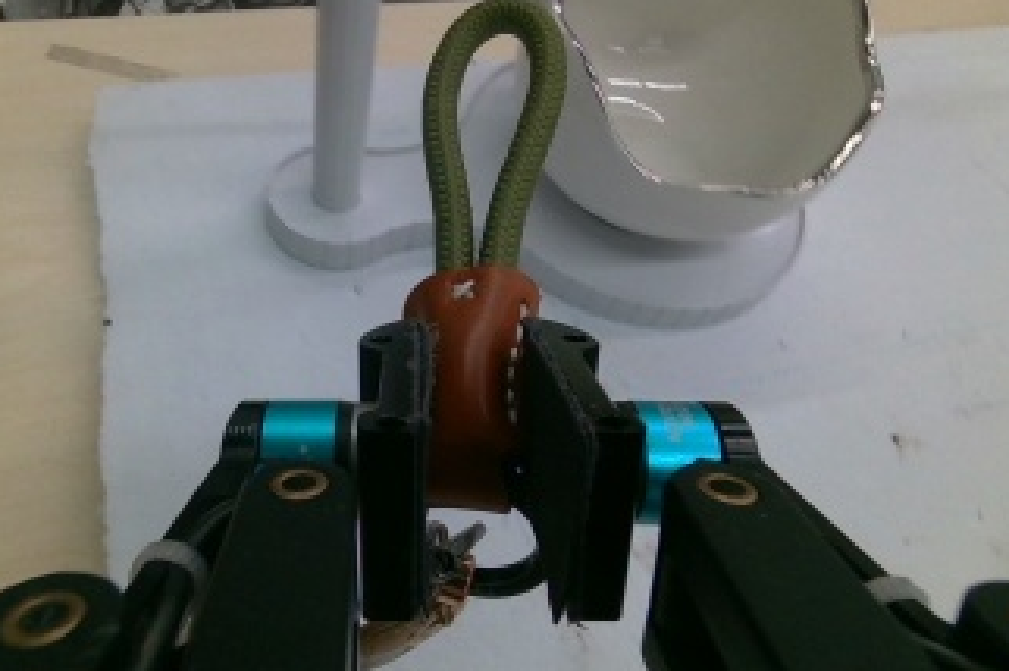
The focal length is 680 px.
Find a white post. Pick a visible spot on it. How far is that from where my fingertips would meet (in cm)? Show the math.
Where the fingertips would meet: at (465, 389), depth ≈ 11.4 cm
White post: at (336, 133), depth ≈ 25.2 cm
Forward = object depth - fingertip depth = 25.2 - 11.4 = 13.8 cm
Right of the fingertips ≈ -3.6 cm
Down from the fingertips ≈ -8.6 cm
Total distance = √(forward² + right² + down²) = √(13.8² + (-3.6)² + (-8.6)²) = 16.7 cm
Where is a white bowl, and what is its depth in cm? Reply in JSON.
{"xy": [722, 101], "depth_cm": 30.3}
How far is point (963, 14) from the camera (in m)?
0.483
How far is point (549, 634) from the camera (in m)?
0.222
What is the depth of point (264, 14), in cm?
39.4
